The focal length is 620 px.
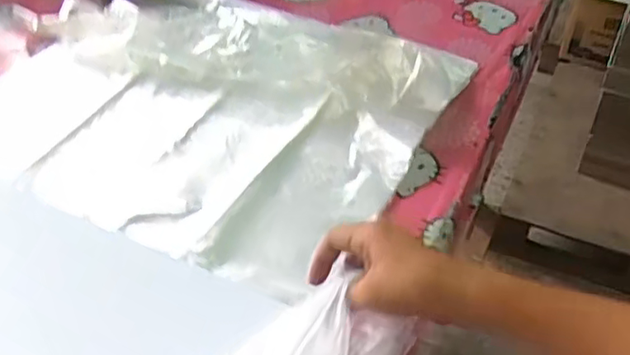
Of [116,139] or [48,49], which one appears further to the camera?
[48,49]

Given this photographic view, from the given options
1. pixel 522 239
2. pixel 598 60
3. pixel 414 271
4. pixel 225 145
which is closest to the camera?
pixel 414 271

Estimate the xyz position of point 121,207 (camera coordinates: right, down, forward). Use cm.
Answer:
(-19.9, 3.1, 63.8)

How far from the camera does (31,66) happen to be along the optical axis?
84.1 cm

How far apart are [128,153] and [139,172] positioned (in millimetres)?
39

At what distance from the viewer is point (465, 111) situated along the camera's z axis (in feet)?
2.283

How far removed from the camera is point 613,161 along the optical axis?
59.82 inches

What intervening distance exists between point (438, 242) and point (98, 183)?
1.177ft

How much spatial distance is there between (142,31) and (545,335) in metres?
0.620

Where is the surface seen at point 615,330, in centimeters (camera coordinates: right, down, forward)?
(18.7, 9.5, 39.2)

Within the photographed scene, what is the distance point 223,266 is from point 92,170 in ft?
0.697

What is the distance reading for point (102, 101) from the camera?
2.588 feet

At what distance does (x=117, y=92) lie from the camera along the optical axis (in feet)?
2.602

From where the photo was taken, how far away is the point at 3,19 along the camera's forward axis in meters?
0.943

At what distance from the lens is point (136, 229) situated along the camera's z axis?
0.614 m

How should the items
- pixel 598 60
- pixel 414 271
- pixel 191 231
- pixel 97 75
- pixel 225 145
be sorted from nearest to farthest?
pixel 414 271
pixel 191 231
pixel 225 145
pixel 97 75
pixel 598 60

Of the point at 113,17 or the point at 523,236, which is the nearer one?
the point at 113,17

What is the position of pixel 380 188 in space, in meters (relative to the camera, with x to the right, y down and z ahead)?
(0.065, 0.011, 0.626)

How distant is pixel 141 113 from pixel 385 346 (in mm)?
463

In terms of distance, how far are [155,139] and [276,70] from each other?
0.166 m

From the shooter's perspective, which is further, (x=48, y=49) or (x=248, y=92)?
(x=48, y=49)

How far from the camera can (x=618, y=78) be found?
139.1 cm

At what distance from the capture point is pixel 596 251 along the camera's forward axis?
1531 millimetres
